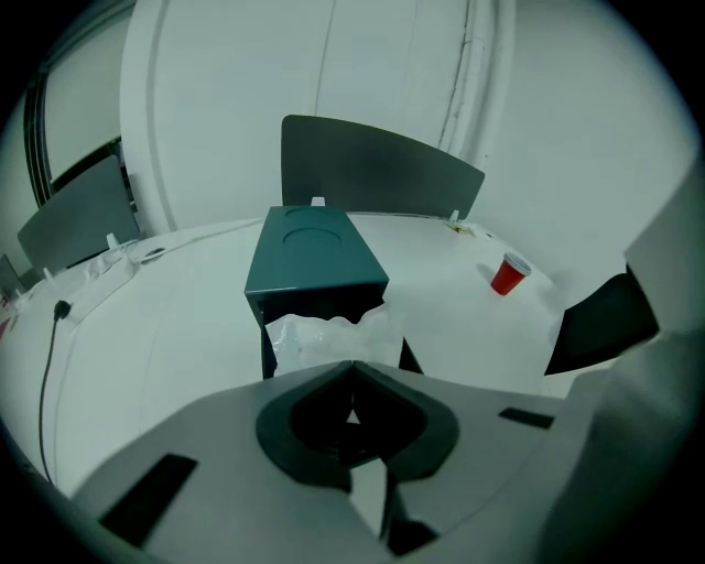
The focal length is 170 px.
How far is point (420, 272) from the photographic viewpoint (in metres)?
0.32

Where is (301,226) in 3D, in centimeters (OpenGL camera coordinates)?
(-8.1, 8.7, -24.9)

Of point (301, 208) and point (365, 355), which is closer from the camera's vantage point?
point (365, 355)

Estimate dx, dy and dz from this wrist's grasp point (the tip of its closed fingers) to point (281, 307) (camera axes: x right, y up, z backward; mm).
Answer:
(-81, 26, -53)

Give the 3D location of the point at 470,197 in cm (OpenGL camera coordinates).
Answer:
(53.2, 37.9, -61.0)

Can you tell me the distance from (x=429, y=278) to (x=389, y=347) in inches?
9.07

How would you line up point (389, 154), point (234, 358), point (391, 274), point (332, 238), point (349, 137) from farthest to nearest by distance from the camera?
point (389, 154), point (349, 137), point (391, 274), point (332, 238), point (234, 358)

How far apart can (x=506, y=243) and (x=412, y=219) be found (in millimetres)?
558

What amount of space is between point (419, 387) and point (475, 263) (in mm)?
469

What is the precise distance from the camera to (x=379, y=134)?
347 mm

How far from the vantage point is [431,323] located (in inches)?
9.05

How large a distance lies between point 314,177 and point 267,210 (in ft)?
0.66

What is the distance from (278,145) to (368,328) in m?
0.53

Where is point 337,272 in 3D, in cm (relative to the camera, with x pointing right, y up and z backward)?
(-1.6, 1.0, -17.9)

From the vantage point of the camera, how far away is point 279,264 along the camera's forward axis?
17.4 cm

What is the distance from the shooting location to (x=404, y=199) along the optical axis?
20.41 inches

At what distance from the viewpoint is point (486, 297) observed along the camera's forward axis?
0.30 meters

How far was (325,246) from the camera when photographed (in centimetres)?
21.6

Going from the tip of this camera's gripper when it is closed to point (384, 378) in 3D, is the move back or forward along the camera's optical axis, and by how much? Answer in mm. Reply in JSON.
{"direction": "back", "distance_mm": 28}

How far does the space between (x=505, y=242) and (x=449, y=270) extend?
2.139 feet

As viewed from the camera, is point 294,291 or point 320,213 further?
point 320,213

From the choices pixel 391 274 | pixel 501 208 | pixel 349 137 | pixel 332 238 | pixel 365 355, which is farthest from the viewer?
pixel 501 208

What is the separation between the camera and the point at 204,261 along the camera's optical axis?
256 millimetres

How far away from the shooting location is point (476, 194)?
23.81 inches

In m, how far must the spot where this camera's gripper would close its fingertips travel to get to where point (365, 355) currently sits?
0.01

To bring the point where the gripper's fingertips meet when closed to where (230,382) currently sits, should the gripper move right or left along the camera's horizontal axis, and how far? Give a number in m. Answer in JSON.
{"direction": "left", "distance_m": 0.133}

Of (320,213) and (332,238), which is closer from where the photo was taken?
(332,238)
